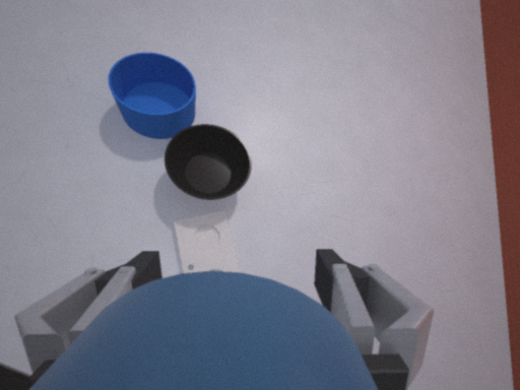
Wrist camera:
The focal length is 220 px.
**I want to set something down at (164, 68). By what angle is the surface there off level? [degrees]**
90°

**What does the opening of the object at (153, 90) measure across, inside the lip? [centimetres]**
11 centimeters

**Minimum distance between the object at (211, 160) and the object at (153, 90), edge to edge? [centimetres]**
2 centimeters

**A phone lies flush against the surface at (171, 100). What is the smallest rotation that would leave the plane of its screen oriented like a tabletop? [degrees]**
0°

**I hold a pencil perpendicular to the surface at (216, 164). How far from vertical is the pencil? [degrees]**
0°

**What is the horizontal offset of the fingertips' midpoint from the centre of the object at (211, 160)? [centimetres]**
15 centimeters

